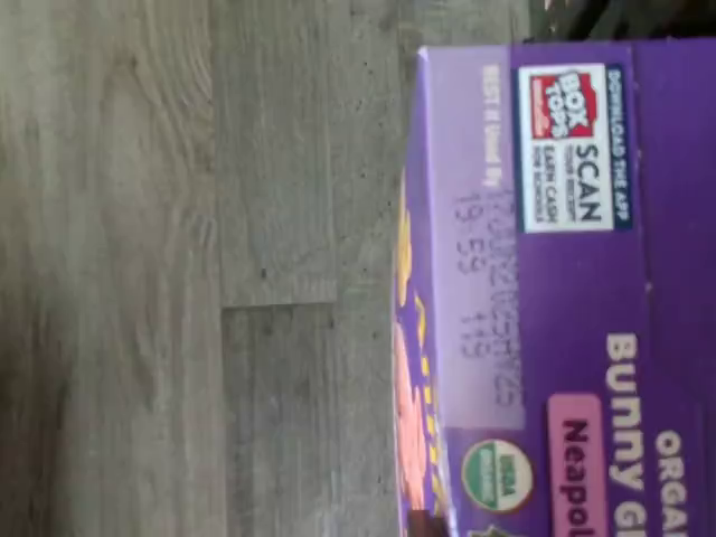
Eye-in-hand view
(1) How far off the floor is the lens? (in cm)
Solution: 49.2 centimeters
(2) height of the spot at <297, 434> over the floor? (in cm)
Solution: 0.0 centimeters
